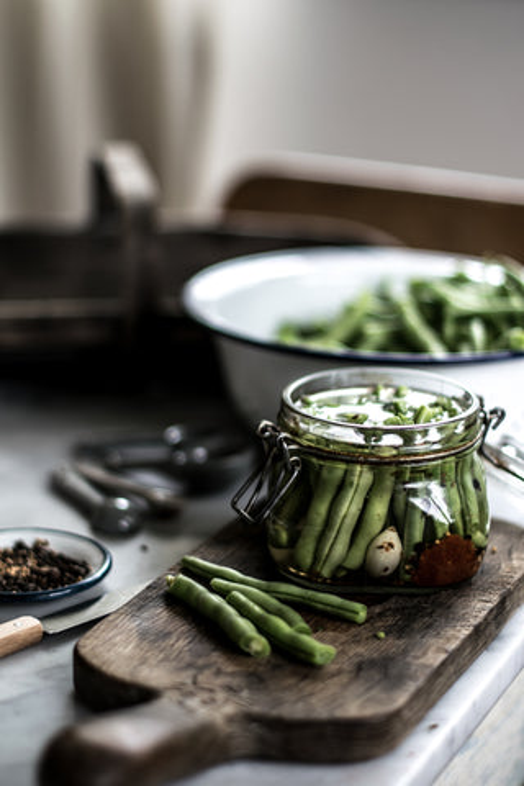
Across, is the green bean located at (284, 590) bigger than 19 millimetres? No.
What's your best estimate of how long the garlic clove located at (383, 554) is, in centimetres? The length of the garlic clove located at (383, 554) is about 2.4 centimetres.
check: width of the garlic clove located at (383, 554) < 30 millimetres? Yes.
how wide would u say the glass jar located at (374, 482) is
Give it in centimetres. Width-wise, the glass jar located at (374, 482) comes in at 11.1 centimetres.
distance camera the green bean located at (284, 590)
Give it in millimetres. The distance from the camera to the green bean located at (284, 590) is 708 millimetres.
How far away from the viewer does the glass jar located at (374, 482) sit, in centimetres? Measured from the camera, the glass jar located at (374, 482) is 70.2 centimetres away.
